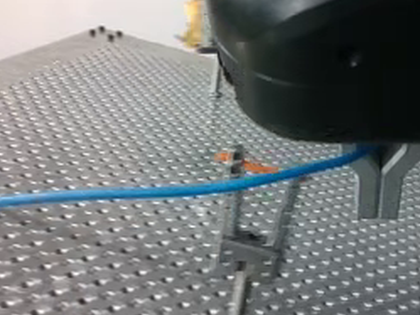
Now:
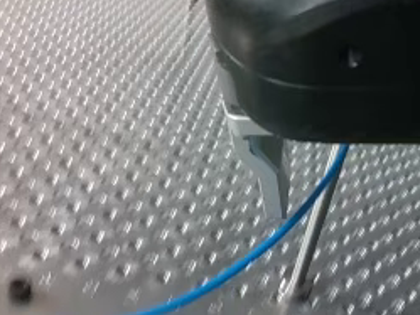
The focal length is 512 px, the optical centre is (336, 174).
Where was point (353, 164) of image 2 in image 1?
[322, 271]
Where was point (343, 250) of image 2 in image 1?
out of view
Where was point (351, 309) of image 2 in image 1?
out of view
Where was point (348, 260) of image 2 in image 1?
out of view
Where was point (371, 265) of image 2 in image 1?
out of view
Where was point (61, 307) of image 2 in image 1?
out of view
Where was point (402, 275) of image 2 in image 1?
out of view
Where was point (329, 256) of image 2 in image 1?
out of view
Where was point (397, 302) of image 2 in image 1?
out of view
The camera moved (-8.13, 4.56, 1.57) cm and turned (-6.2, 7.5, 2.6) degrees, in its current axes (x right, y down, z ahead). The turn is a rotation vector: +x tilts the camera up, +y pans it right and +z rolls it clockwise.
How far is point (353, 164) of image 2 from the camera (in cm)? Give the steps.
In image 1: (322, 271)
Lens distortion: small
With the camera's turn undone = (322, 271) rotated by (6.2, -7.5, -2.6) degrees = (258, 217)
Disparity in x = 258 - 353 = -95 px
Pixels from centre = 258 - 336 = -78 px
Depth = (focal length · move right - pixels from centre · move ahead) / disparity = (512 · (-8.13) - (-78) · 1.57) / (-95) = (-4162.56 - (-122.46)) / (-95) = -4040.1 / (-95) = 42.5 cm
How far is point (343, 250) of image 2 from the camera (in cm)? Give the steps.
In image 1: out of view, so can't triangulate
Depth by eye ≈ 32.6 cm
